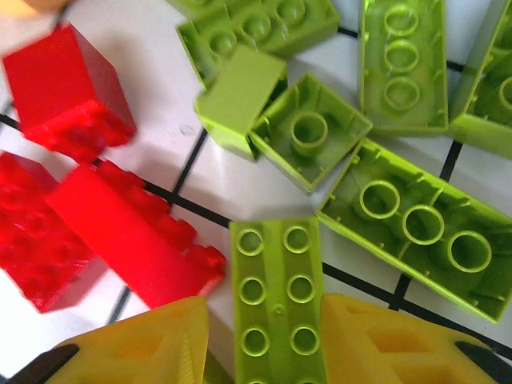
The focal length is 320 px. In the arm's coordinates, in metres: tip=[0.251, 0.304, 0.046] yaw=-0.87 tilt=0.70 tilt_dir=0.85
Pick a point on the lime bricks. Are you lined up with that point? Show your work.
Lime bricks: pixel (404, 56)
Spot straight below the gripper: (267, 307)
Error right in the image ≈ 0.057 m
Error up in the image ≈ 0.094 m
Image right, in the arm's axes = (cos(yaw), sin(yaw)) = (cos(-0.87), sin(-0.87)) = (0.645, -0.764)
Image up, in the arm's axes = (-sin(yaw), cos(yaw)) = (0.764, 0.645)
Move = error right · image right + error up · image up = 0.057 · (0.645, -0.764) + 0.094 · (0.764, 0.645) = (0.109, 0.017) m
Target = tip + move = (0.251, 0.304) + (0.109, 0.017) = (0.360, 0.321) m
Length of the move = √(0.109² + 0.017²) = 0.110 m
Lined up (within 0.02 m)? 0.110 ≥ 0.02, so no
